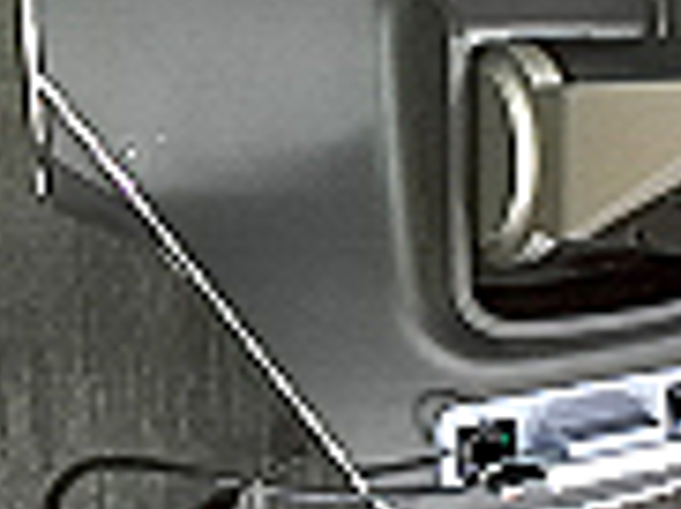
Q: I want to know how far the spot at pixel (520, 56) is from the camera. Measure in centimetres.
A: I'd estimate 36.1 centimetres.
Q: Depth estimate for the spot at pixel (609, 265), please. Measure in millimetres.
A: 480 millimetres or so.
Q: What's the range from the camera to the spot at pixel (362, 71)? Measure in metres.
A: About 0.393 metres from the camera.
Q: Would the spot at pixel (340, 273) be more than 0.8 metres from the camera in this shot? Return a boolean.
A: false
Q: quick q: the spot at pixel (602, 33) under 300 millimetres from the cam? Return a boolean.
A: false
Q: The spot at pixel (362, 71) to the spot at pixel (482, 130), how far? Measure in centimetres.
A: Looks like 7.9 centimetres.
